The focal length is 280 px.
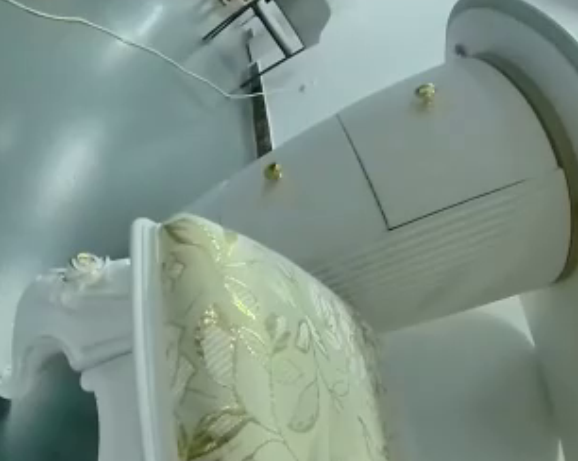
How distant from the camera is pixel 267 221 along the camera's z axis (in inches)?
16.47

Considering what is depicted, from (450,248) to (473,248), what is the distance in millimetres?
31

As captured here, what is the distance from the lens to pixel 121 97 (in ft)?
2.641

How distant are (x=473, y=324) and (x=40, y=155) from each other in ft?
3.430

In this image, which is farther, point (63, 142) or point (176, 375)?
point (63, 142)

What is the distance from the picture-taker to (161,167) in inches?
32.28

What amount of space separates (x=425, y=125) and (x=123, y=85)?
0.895 metres

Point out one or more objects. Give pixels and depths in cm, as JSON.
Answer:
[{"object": "gold-patterned cushion", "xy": [263, 412], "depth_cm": 8.0}]

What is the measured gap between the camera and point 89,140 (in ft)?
1.991

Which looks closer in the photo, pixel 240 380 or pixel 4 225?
pixel 240 380

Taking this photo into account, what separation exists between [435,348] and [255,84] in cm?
245.8

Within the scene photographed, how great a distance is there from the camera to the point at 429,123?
1.179 ft

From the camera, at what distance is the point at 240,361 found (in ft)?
0.283

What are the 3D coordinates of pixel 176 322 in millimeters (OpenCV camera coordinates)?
(-38, 30, 89)

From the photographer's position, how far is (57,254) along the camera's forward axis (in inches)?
16.16

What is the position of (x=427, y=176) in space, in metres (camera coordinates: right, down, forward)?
(0.164, -0.070, 0.346)

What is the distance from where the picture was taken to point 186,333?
87 mm

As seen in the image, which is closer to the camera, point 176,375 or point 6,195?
point 176,375
